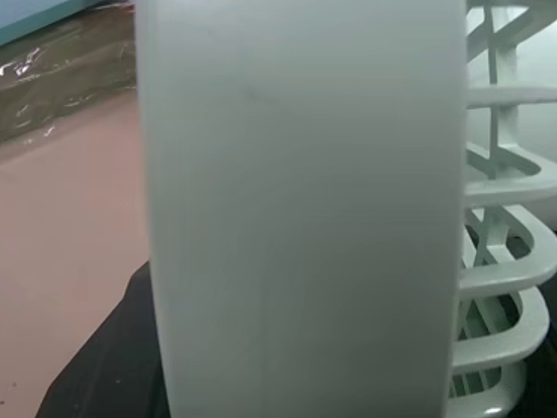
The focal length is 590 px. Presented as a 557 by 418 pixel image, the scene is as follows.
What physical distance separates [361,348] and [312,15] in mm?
33

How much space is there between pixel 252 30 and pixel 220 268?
0.024 meters

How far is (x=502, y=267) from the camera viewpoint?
0.206 ft

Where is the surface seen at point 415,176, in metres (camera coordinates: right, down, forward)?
(0.014, -0.003, 0.059)

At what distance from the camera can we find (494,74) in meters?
0.071

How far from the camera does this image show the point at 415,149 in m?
0.059

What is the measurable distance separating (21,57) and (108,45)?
2.93 inches

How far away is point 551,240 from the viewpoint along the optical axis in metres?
0.067

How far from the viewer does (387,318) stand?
0.056m

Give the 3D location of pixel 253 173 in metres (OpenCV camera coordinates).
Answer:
(-0.002, -0.004, 0.059)

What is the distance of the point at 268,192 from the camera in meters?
0.059

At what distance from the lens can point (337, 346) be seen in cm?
5.6

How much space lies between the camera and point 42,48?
39.4 cm

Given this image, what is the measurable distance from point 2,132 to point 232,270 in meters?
0.367

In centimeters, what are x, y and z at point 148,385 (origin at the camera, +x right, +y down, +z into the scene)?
(-1.4, 1.9, 6.4)

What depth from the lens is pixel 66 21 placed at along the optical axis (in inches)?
16.29
